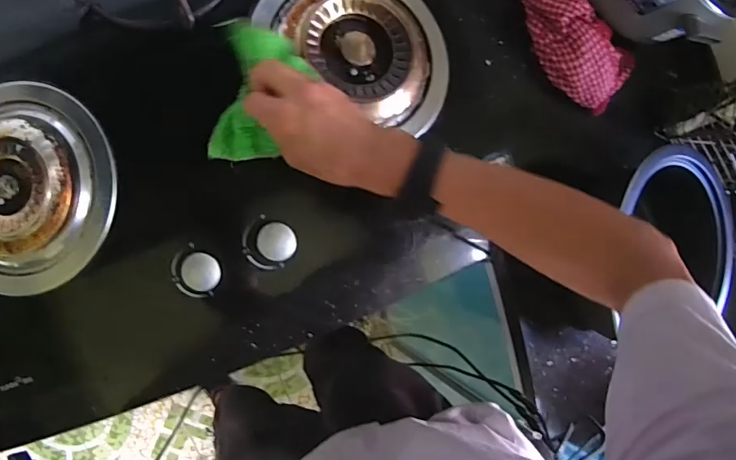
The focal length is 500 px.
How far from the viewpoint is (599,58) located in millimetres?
587

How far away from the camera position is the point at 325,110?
39.6cm

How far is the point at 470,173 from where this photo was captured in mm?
388

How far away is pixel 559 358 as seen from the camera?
66.2cm

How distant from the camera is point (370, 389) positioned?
618 millimetres

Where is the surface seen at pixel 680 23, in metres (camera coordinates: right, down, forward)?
(0.463, -0.278, 0.566)

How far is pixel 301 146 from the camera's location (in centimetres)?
39.8

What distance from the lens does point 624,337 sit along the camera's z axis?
30.1 cm

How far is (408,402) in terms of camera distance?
594mm

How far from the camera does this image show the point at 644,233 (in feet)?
1.079

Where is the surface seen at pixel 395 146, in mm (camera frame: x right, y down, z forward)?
(24, -66, 400)
